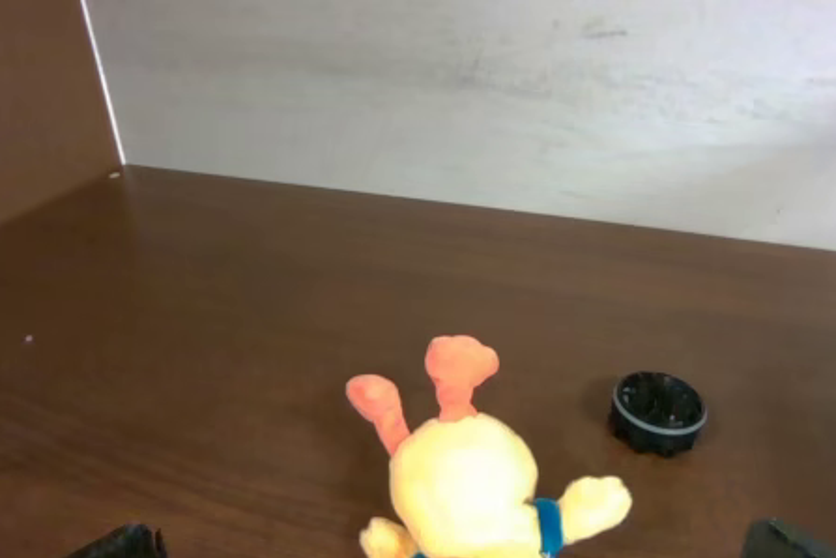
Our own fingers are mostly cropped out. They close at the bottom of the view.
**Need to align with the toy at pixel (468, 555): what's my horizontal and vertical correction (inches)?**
Right 0.2 inches, down 4.3 inches.

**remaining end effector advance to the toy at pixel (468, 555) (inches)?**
4.2 inches.

